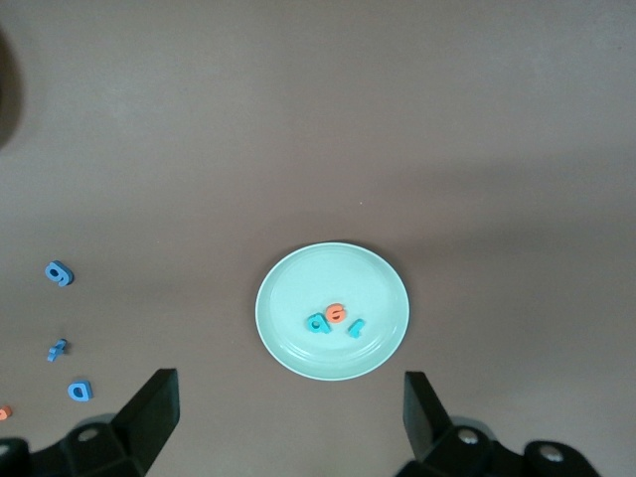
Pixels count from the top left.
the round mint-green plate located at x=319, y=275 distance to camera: 50.4 centimetres
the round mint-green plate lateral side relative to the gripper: right
